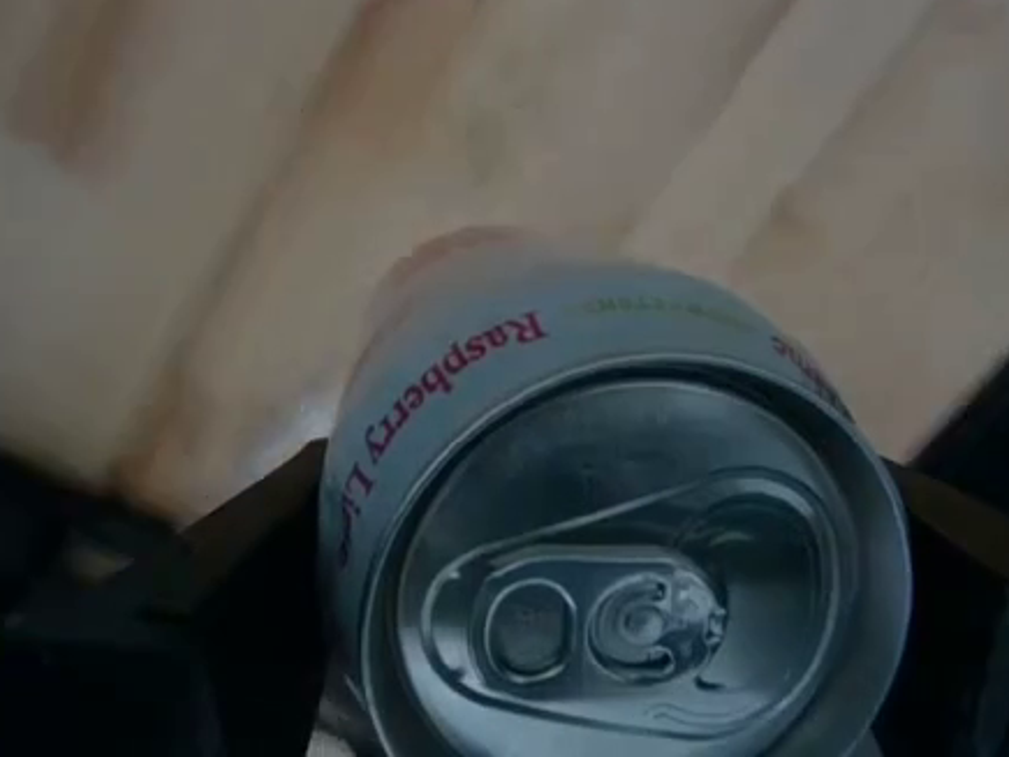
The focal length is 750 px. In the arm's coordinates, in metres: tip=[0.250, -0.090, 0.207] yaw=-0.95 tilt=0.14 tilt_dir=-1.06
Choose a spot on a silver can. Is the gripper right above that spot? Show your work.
Silver can: at (616, 575)
Going straight down, the gripper lands at: (560, 477)
Offset right in the image ≈ -0.004 m
Offset up in the image ≈ 0.012 m (measured parallel to the ground, though from here the point appears below the landing spot)
Image right, in the arm's axes = (cos(yaw), sin(yaw)) = (cos(-0.95), sin(-0.95)) = (0.582, -0.813)
Image up, in the arm's axes = (-sin(yaw), cos(yaw)) = (0.813, 0.582)
Move = offset right × image right + offset up × image up = -0.004 × (0.582, -0.813) + 0.012 × (0.813, 0.582) = (0.007, 0.010) m
Goal = tip + move = (0.250, -0.090) + (0.007, 0.010) = (0.257, -0.080) m
Length of the move = √(0.007² + 0.010²) = 0.012 m
Lined up (within 0.02 m)? 0.012 < 0.02, so yes
